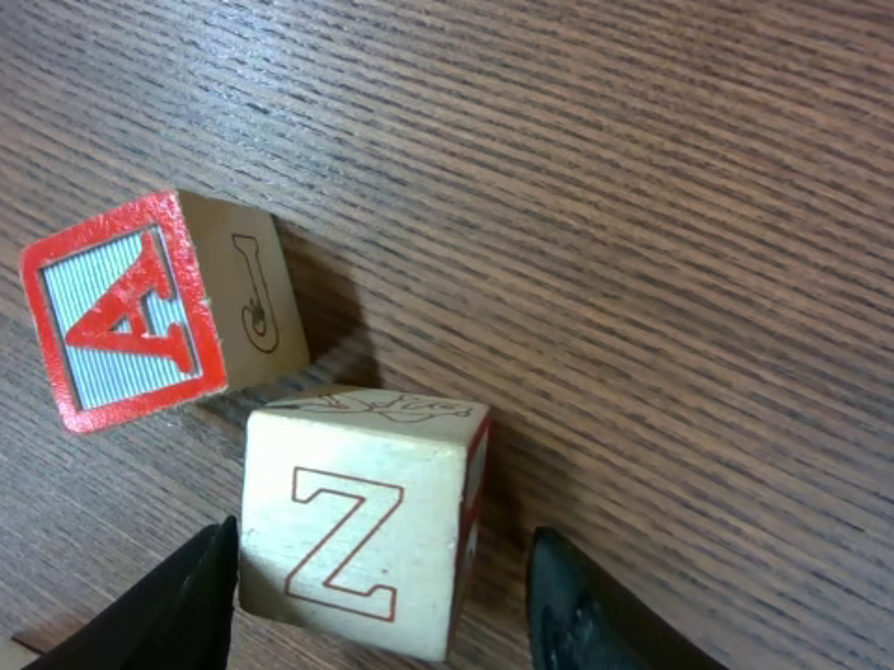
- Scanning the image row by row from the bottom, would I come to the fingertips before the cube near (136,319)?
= yes
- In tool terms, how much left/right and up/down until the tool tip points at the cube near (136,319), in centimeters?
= left: 3.4; up: 3.8
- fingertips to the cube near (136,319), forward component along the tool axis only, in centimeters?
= 0.6
